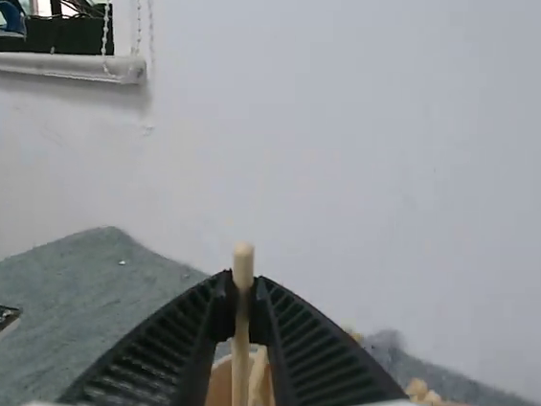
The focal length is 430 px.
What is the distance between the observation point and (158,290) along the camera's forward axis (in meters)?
0.531

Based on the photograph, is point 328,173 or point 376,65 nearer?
point 376,65

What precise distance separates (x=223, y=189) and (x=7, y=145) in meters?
0.538

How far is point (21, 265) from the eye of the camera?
0.557 m

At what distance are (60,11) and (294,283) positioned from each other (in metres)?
0.625

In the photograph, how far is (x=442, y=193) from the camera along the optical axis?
0.405m

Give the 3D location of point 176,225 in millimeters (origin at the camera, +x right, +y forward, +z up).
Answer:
(-137, 633, -33)

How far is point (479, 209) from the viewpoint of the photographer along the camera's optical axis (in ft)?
1.281

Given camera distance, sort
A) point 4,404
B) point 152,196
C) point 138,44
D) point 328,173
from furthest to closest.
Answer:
point 152,196, point 138,44, point 328,173, point 4,404

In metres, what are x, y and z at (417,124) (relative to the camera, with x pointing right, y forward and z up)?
(0.136, 0.397, 0.072)

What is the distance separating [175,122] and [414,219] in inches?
12.95

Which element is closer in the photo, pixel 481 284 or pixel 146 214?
pixel 481 284

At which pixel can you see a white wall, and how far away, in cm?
(360, 109), 42.4 cm

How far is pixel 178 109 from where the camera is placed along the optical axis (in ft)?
1.846

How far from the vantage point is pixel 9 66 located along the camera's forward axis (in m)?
0.744

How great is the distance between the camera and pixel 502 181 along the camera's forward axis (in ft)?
1.217

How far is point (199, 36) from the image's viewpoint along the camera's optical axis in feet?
1.664

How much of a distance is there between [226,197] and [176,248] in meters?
0.140
